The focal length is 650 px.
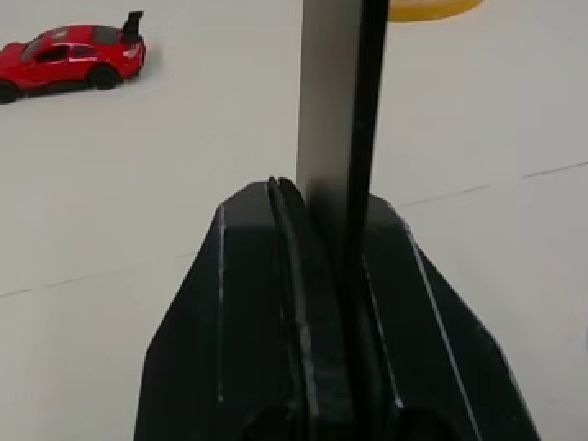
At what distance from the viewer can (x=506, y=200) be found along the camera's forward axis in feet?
0.853

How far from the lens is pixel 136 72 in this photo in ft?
1.197

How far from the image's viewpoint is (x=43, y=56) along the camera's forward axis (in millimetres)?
353

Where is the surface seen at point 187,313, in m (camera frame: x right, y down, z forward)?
(-0.012, 0.010, 0.068)

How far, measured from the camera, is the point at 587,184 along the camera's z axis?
0.264 metres

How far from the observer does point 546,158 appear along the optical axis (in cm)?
28.0

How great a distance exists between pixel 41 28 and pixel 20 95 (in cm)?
10.5

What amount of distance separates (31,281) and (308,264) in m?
0.196

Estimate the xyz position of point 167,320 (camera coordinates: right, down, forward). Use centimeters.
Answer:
(-1.4, 1.1, 6.9)

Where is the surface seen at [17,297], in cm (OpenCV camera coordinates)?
(-10.3, 2.9, 23.1)

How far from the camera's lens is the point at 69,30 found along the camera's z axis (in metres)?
0.368

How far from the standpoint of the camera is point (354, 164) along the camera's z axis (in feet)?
0.209

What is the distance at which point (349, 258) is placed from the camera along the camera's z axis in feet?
0.224

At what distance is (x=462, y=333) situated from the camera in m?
0.067

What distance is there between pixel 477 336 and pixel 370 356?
0.012m
